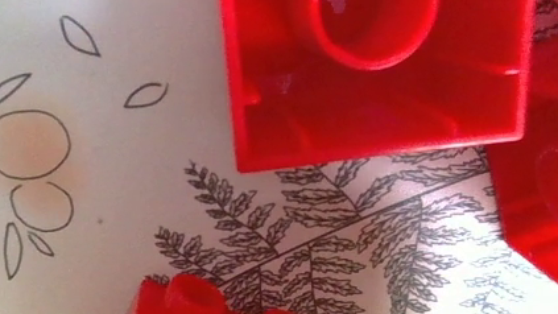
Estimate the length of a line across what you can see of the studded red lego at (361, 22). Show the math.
Physical span ≈ 3.1 cm
Edge pixels: (223, 22), (530, 22)
Span in the image = 530 - 223 = 307 px
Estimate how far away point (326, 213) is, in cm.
8.3
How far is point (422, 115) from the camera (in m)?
0.062
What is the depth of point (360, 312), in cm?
9.0
